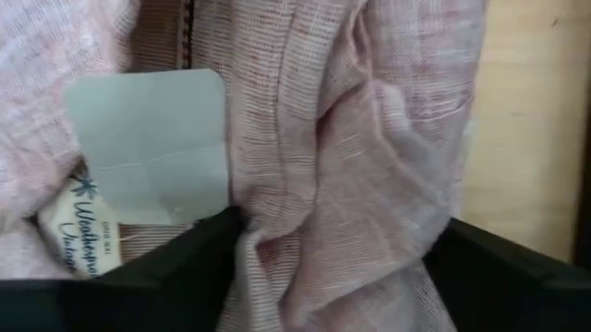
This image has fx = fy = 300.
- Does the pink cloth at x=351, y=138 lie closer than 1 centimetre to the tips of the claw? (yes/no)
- No
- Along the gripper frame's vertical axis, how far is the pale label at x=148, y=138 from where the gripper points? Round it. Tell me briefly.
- That's 3 centimetres up, gripper frame.
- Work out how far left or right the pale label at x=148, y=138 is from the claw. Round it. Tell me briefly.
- Estimate: 6 centimetres to the left.
